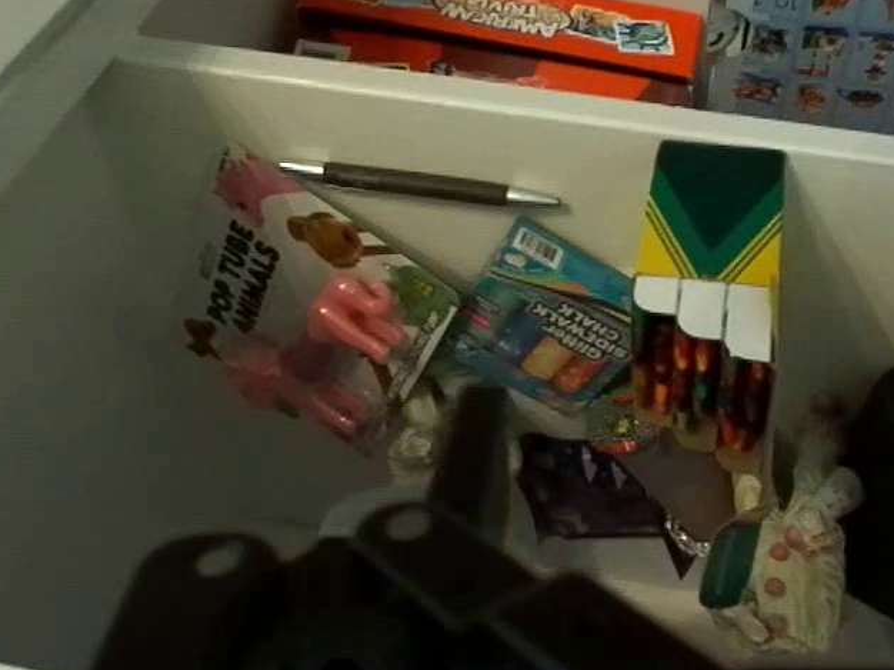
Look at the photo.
I'm wondering whether the pink toy pack located at <317, 315> is less wide than 0.07m.
A. No
B. Yes
A
Where along the depth axis is the pen located at <400, 182>, counting from the camera?
A. 0.305m
B. 0.500m
B
